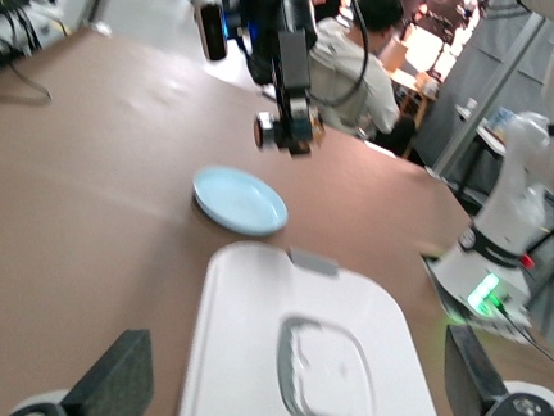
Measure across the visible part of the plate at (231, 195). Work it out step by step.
Physical span: about 19.2 cm
Edge pixels: (193, 178), (285, 224)
Apparent span = sqrt((285 - 193)^2 + (224 - 178)^2) = 103 px
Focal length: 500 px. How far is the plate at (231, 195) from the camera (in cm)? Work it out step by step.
Distance from the camera = focal length * physical span / apparent span = 500 * 19.2 / 103 = 93.2 cm
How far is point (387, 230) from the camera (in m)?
1.19
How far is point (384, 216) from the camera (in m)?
1.25
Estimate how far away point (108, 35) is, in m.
1.41
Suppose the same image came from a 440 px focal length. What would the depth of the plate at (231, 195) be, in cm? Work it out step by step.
Distance from the camera = focal length * physical span / apparent span = 440 * 19.2 / 103 = 82.0 cm
